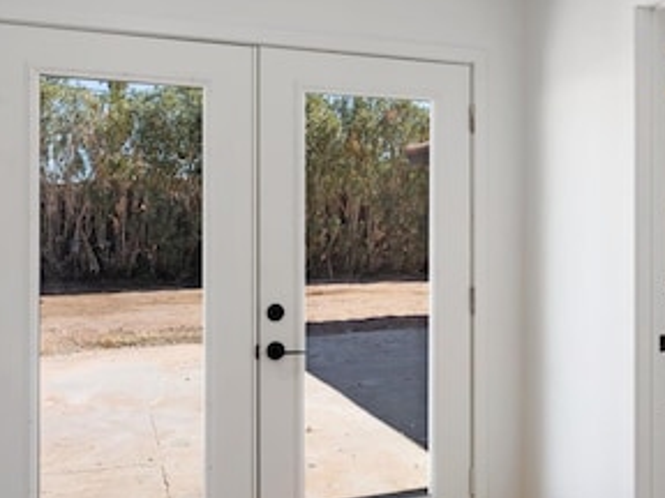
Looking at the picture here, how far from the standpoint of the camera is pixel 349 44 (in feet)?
9.35

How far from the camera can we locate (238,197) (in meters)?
2.75

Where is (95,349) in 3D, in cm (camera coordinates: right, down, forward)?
(-82, 35, 263)

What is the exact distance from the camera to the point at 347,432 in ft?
9.65

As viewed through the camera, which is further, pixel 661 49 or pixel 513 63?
pixel 513 63

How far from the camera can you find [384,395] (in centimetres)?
299

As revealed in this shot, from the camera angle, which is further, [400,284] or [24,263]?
[400,284]

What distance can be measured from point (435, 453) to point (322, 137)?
138 centimetres

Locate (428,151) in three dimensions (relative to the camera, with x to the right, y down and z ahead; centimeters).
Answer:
(40, -41, 300)

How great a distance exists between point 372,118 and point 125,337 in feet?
4.10

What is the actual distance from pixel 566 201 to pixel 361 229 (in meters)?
0.82

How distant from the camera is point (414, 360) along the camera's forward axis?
3.02m

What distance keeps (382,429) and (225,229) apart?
1.03 m

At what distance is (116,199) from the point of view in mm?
2628

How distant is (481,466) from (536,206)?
1.13 metres

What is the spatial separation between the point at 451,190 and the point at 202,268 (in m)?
1.06

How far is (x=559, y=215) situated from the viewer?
290cm

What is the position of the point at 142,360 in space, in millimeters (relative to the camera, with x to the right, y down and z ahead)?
(-672, 396, 2679)

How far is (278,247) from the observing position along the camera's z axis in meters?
2.81

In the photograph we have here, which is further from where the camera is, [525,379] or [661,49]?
[525,379]

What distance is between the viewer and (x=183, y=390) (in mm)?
2729
